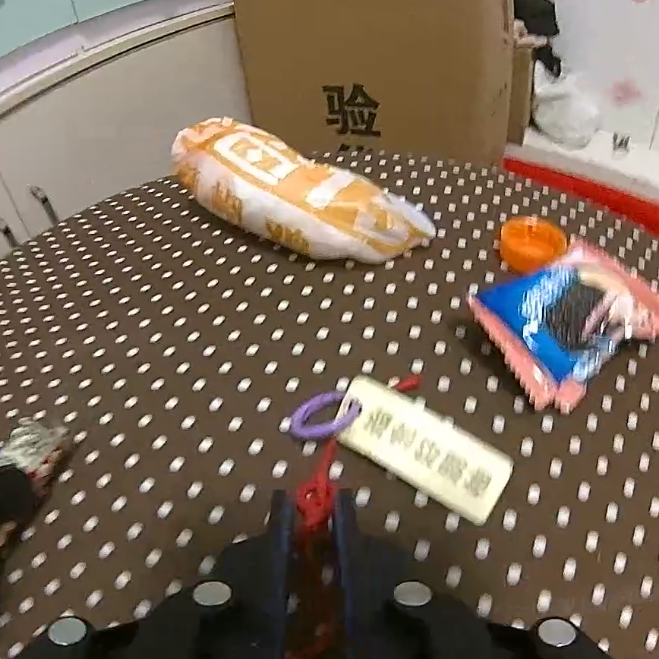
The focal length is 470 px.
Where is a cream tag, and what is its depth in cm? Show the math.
Pixel: (424, 451)
Endpoints: (402, 479), (440, 416)
Span in pixels = √((440 − 402)² + (479 − 416)²) = 74 px
Real span ≈ 2.1 cm
Depth = focal length × real span / span in pixels = 470 × 2.1 / 74 = 13.3 cm
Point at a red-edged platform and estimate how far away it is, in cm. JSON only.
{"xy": [636, 208], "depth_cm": 83.9}
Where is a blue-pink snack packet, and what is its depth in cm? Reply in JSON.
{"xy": [575, 318], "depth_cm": 14.4}
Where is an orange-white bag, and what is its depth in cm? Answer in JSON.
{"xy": [294, 197], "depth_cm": 18.0}
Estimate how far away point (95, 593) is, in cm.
12.1
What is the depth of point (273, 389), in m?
0.161
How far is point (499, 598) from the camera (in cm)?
10.8
